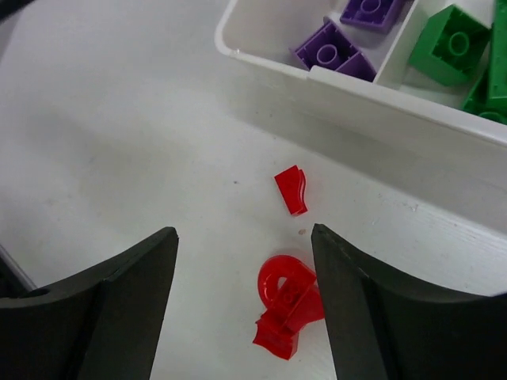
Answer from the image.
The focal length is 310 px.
**Which side of the small red lego seen at (x=293, y=302), right or left in the camera view, faces away from the purple lego seen at (x=372, y=15)?**
left

**If the arms must not cross, with one working from the image's left and the other from its right, which object goes to the left arm, the purple lego seen at (x=372, y=15) or the small red lego seen at (x=293, y=302)?**
the small red lego

**Sliding a ruler held flat across the picture from its bottom edge upward, which of the small red lego seen at (x=293, y=302) or the purple lego seen at (x=372, y=15) does the ruler reach first?**
the small red lego

